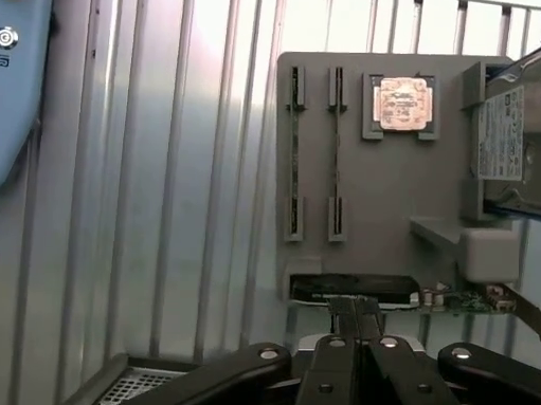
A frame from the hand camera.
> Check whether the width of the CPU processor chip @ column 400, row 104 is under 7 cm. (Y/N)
Y
